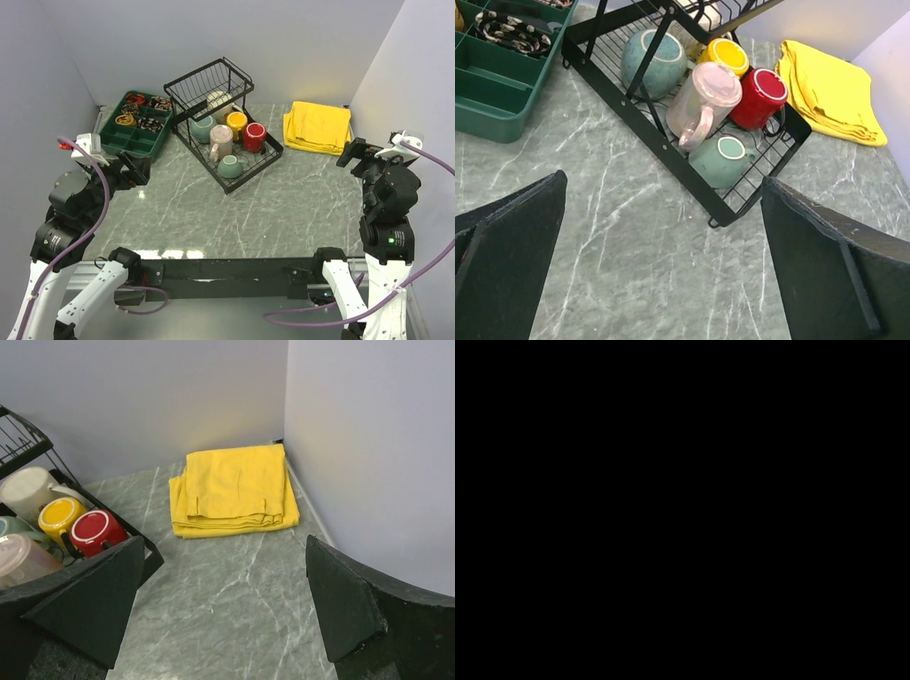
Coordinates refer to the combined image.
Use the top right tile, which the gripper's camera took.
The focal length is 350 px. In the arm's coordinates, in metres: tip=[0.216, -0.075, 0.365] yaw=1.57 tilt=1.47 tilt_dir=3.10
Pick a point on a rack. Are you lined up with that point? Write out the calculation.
Rack: pixel (660, 134)
Going straight down, the gripper lands at: (557, 300)
Error right in the picture ≈ 0.094 m
Error up in the picture ≈ 0.228 m
Picture right, in the arm's axes = (cos(yaw), sin(yaw)) = (cos(1.57), sin(1.57)) = (0.001, 1.000)
Picture up, in the arm's axes = (-sin(yaw), cos(yaw)) = (-1.000, 0.001)
Move = error right * picture right + error up * picture up = 0.094 * (0.001, 1.000) + 0.228 * (-1.000, 0.001) = (-0.228, 0.094) m
New position = tip + move = (0.216, -0.075) + (-0.228, 0.094) = (-0.012, 0.019) m
Distance to move = sqrt((-0.228)^2 + 0.094^2) = 0.247 m
Lined up (within 0.02 m)? 0.247 >= 0.02, so no
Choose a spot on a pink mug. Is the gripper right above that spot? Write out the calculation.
Pink mug: pixel (703, 100)
Going straight down, the gripper lands at: (557, 300)
Error right in the picture ≈ 0.138 m
Error up in the picture ≈ 0.264 m
Picture right, in the arm's axes = (cos(yaw), sin(yaw)) = (cos(1.57), sin(1.57)) = (0.001, 1.000)
Picture up, in the arm's axes = (-sin(yaw), cos(yaw)) = (-1.000, 0.001)
Move = error right * picture right + error up * picture up = 0.138 * (0.001, 1.000) + 0.264 * (-1.000, 0.001) = (-0.264, 0.138) m
New position = tip + move = (0.216, -0.075) + (-0.264, 0.138) = (-0.048, 0.063) m
Distance to move = sqrt((-0.264)^2 + 0.138^2) = 0.298 m
Lined up (within 0.02 m)? 0.298 >= 0.02, so no
